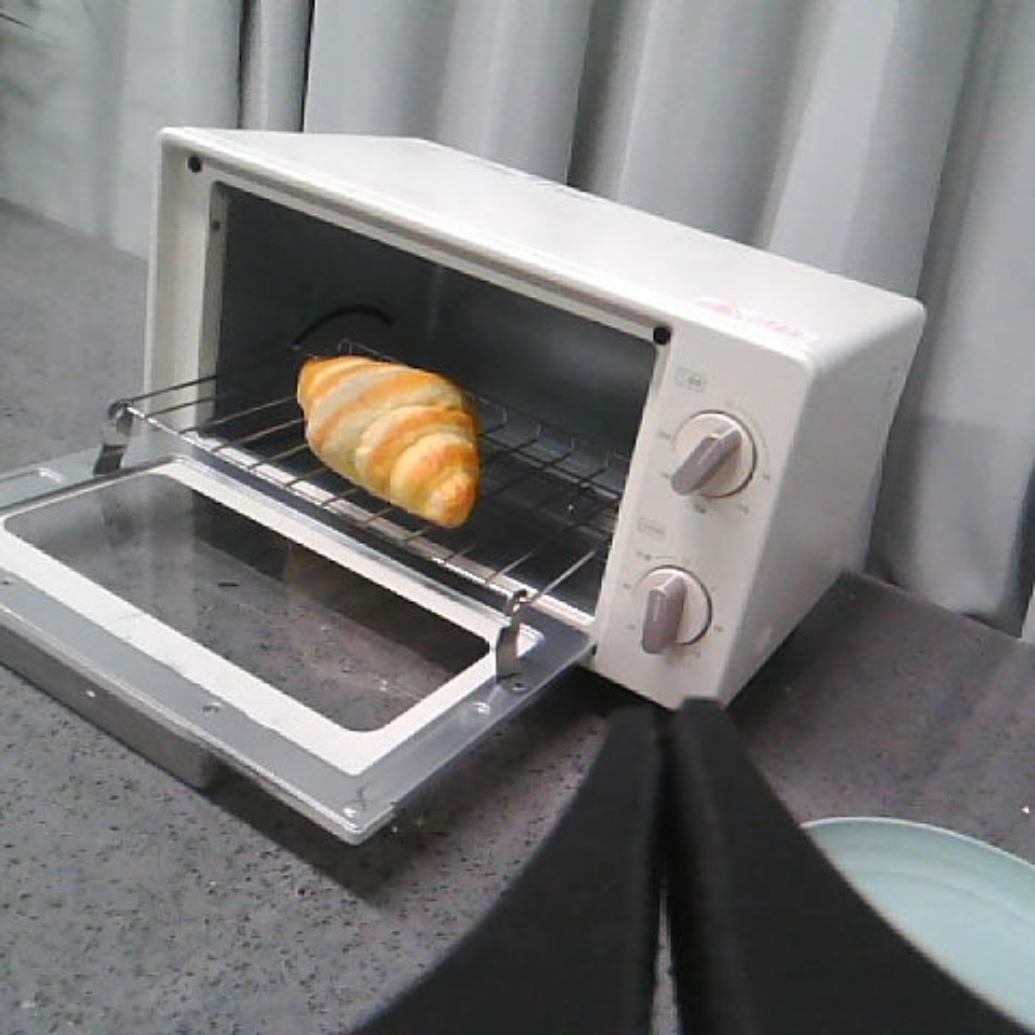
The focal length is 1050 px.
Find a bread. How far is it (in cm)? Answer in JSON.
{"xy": [391, 425], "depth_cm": 49.2}
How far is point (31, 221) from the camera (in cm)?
102.7
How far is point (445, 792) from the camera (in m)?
0.439
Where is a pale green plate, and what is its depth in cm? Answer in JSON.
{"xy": [1003, 926], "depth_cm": 43.4}
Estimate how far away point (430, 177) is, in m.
0.579
